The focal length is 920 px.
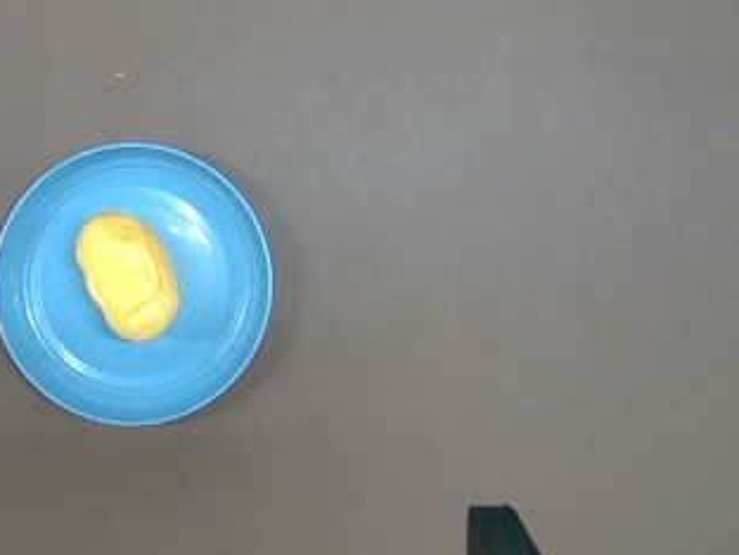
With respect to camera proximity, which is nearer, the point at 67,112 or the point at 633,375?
the point at 67,112

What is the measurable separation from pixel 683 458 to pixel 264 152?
0.373m

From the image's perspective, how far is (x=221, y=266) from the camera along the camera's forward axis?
652mm

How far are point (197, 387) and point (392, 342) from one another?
143 mm

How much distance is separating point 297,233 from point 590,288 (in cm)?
21.6

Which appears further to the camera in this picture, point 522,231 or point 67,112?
point 522,231

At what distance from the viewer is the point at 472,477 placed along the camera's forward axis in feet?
2.252

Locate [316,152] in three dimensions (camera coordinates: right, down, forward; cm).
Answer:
(-3.9, -9.0, 66.1)

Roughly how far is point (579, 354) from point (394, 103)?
0.737ft

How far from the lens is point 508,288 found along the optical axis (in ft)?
2.236

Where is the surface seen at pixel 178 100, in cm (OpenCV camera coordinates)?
(-13.8, -12.8, 64.7)

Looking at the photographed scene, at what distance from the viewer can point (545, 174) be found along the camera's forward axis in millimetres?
680

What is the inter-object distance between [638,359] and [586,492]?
10.2 cm

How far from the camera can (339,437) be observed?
0.675m

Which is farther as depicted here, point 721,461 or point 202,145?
point 721,461

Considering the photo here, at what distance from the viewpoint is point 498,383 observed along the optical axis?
685mm

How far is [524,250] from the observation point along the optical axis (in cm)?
68.1

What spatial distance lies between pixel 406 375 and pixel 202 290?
15.9 centimetres

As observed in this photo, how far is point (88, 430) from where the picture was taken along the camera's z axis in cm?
65.5

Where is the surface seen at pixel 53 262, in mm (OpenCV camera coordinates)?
(-227, -10, 638)

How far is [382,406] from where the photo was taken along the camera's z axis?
0.677 metres
